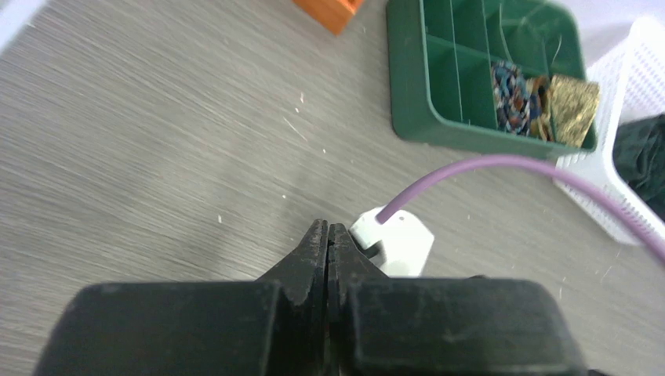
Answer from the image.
What is the depth separation between the spot at pixel <262, 91> and the spot at pixel <626, 309>, the farther of the two?

0.194 m

What's the as-the-crow-flies distance from the spot at pixel <635, 186> to the spot at pixel <350, 29>?

0.592 m

Has the spot at pixel <635, 186> got more than 1.3 m of space between it and the camera? Reply YES or NO.

NO

What's the depth to the spot at pixel <479, 16>?

0.457 m

The spot at pixel <350, 29> vs the spot at pixel <267, 258>: is the first one nearer the camera? Reply YES or NO.

NO

Under 0.66 m from the camera, the spot at pixel <539, 118>? Reply YES or NO.

YES

Please compute the straight-line distance between the spot at pixel <267, 258> and the spot at pixel <479, 16>.

0.423 m

